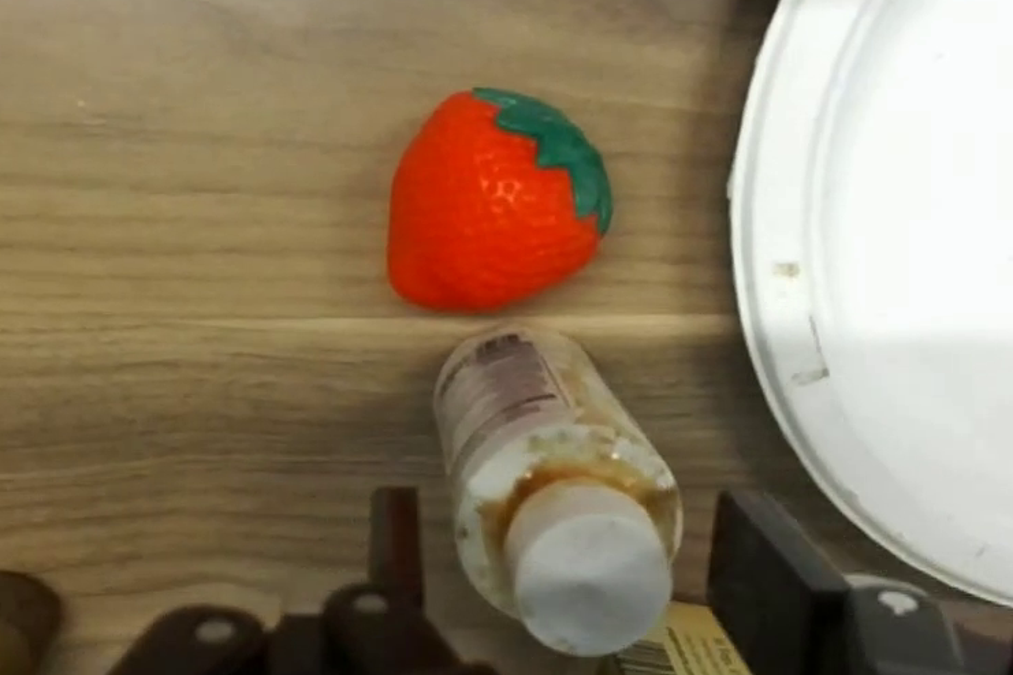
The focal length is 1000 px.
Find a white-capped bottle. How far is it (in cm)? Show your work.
Position in the image: (563, 483)
Edge pixels: (456, 506), (669, 470)
Span in pixels = √((669 − 456)² + (506 − 470)²) = 216 px
True span ≈ 3.8 cm
Distance from the camera = focal length × true span ÷ span in pixels = 1000 × 3.8 ÷ 216 = 17.6 cm
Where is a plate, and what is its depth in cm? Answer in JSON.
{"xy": [994, 178], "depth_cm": 23.3}
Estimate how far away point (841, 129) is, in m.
0.225
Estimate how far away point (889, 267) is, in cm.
23.9
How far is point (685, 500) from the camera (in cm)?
26.1
